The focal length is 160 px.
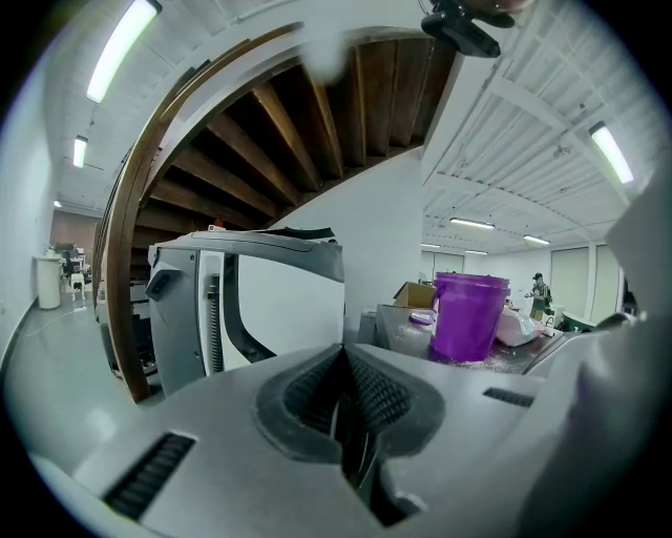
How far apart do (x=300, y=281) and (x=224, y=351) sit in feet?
0.853

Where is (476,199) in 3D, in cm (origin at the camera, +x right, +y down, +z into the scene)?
(261.7, -129.9, 234.9)

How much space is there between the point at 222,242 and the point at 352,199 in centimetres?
147.6

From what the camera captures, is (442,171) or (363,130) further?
(442,171)

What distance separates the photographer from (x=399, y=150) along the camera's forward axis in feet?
4.787

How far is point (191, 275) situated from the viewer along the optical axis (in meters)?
0.307

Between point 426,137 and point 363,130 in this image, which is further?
point 426,137

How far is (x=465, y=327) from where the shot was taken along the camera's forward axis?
234mm

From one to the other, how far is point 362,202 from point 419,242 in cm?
76.1

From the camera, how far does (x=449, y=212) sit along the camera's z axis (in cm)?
318.5

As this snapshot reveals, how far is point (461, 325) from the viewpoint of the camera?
240mm

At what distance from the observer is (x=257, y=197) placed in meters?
1.273

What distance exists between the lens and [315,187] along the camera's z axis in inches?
58.96

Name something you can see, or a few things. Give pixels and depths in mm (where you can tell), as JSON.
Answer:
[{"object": "wooden stair underside", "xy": [295, 117]}, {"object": "cardboard box", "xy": [415, 295], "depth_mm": 1090}, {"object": "purple bucket", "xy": [469, 314], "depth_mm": 230}]

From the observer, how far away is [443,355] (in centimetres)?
25.8

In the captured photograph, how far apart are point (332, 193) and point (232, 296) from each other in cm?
153.7

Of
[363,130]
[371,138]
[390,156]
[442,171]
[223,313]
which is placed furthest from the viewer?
[442,171]

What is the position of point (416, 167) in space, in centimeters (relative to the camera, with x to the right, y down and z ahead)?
(87.2, -113.1, 153.3)
